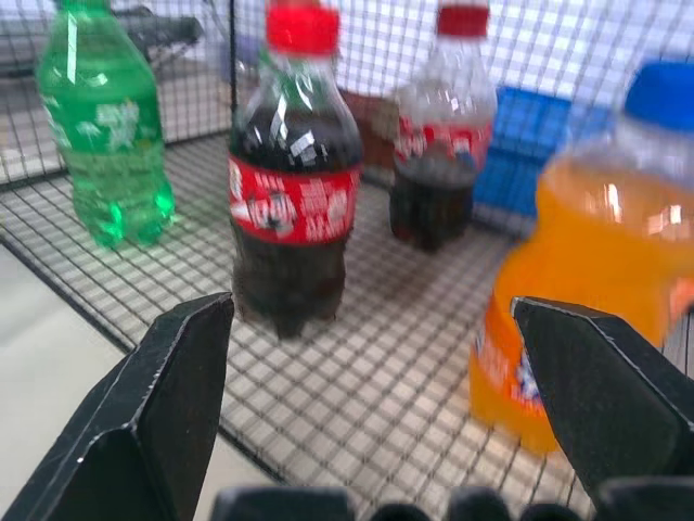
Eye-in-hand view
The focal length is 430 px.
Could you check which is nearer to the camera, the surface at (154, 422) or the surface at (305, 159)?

surface at (154, 422)

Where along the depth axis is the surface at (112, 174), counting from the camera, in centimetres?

25.7

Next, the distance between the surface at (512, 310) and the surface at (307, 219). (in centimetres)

11.1

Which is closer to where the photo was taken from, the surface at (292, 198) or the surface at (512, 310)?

surface at (512, 310)

